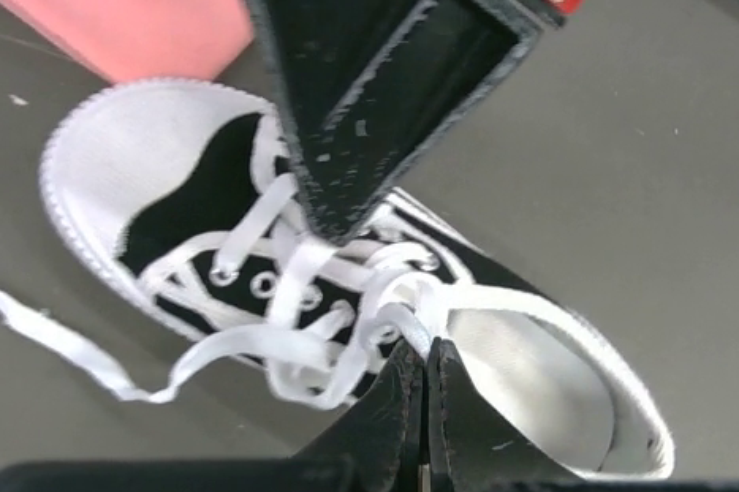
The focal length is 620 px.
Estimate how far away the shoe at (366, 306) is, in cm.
20.8
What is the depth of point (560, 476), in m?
0.07
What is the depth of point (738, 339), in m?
0.31
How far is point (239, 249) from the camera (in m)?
0.20
